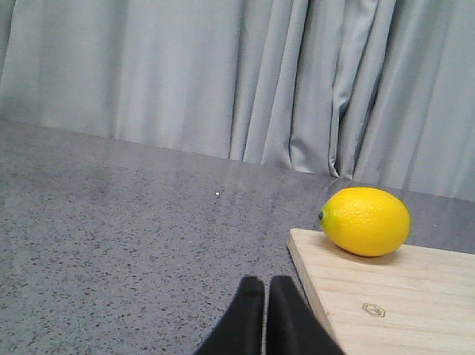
Going by the picture, should the lemon be shifted right or left to make it more off-centre?

Right

Where, left or right, would the lemon be in a top-bottom flipped copy of the picture?

Right

